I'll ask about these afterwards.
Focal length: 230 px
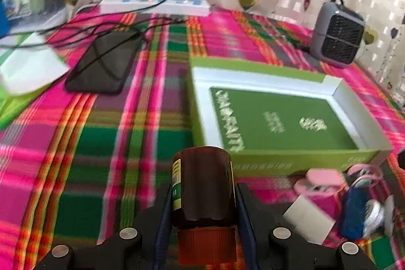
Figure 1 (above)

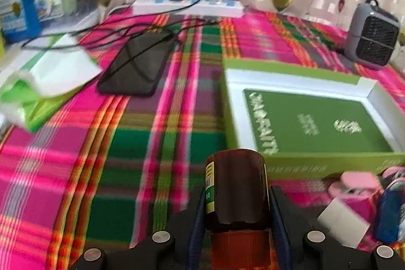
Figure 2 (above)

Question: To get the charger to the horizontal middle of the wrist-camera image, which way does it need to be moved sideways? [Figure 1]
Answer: Left

